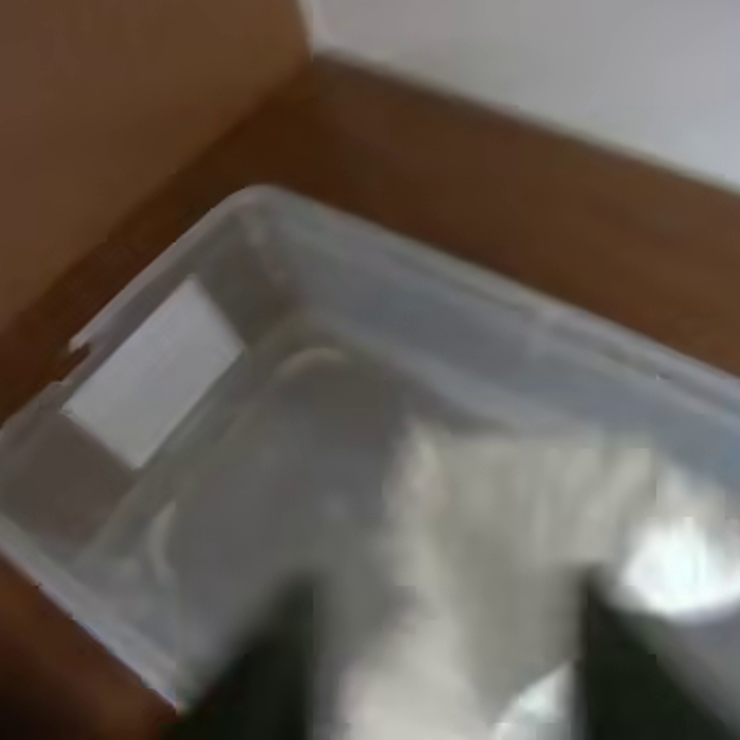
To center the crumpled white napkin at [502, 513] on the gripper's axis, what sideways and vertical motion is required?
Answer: 25 millimeters to the right and 150 millimeters down
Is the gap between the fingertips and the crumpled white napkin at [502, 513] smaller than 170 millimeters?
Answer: no
